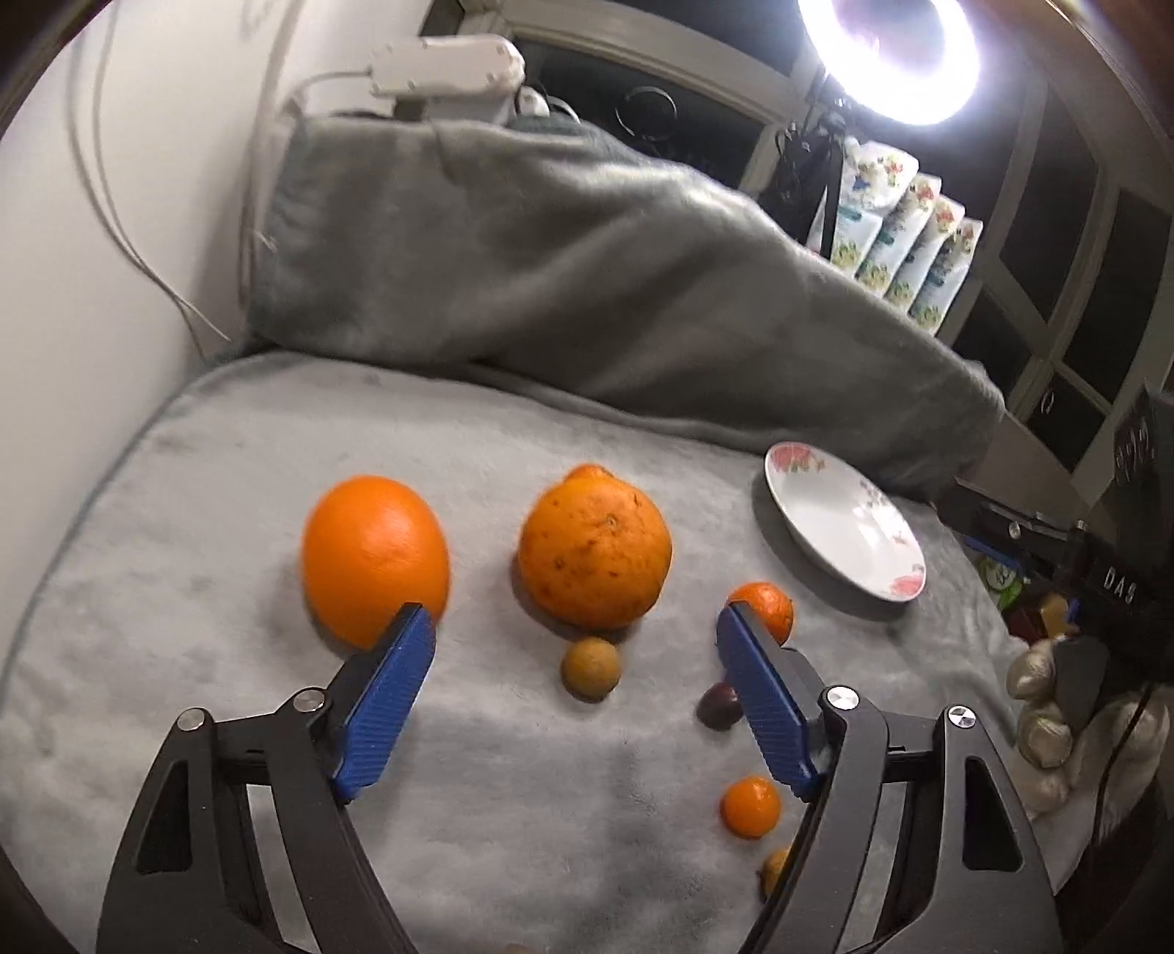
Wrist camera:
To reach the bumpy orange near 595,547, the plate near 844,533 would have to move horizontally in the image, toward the left.
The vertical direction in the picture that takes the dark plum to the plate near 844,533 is up.
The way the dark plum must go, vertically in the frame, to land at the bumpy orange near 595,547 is up.
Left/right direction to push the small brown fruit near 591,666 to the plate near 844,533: right.
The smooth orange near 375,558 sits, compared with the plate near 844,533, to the left in the photo.
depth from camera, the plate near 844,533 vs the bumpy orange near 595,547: farther
